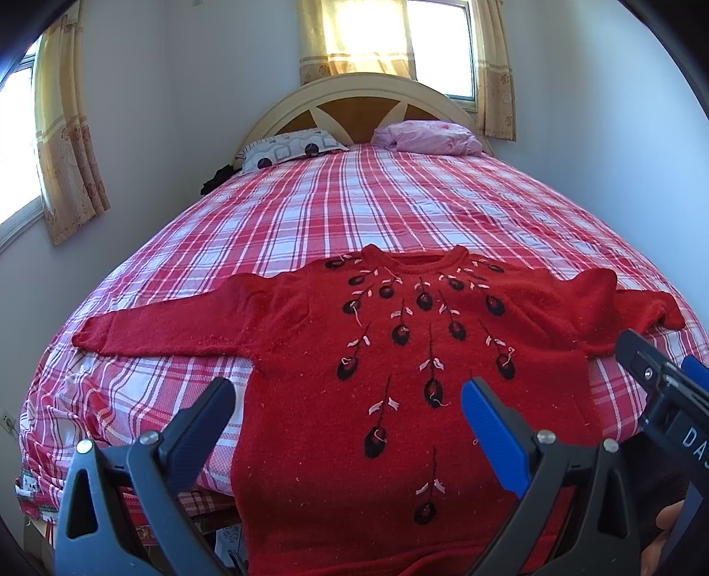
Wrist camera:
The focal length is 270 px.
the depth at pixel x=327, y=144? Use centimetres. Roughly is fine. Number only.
123
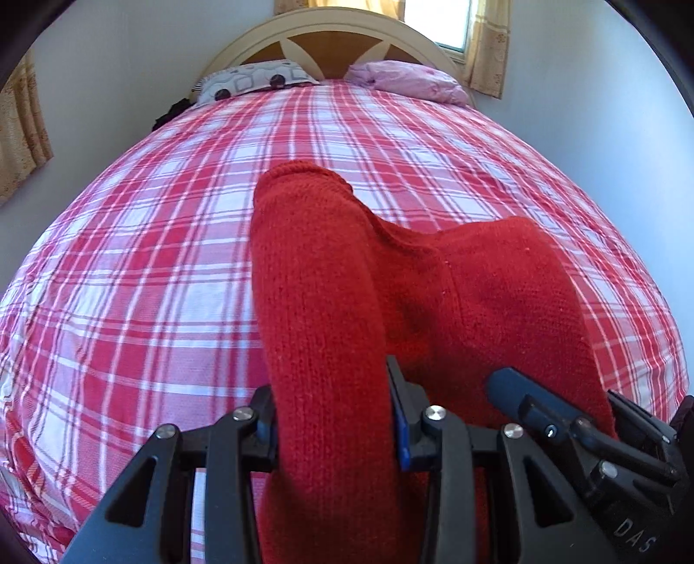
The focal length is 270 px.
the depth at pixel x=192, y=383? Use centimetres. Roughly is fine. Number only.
15
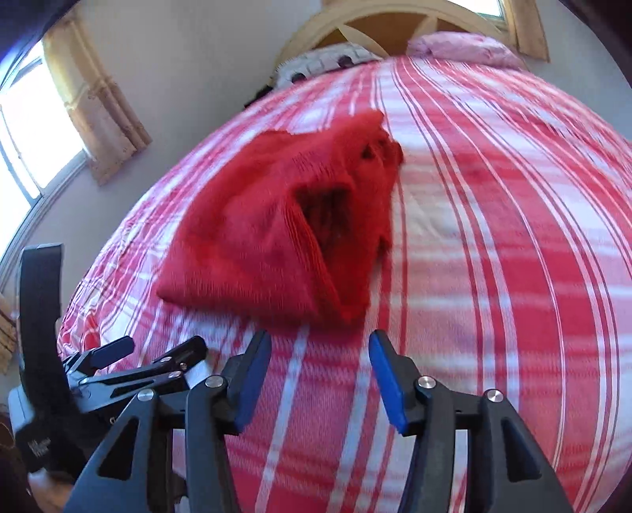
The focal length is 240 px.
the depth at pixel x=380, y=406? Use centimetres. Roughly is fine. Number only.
10
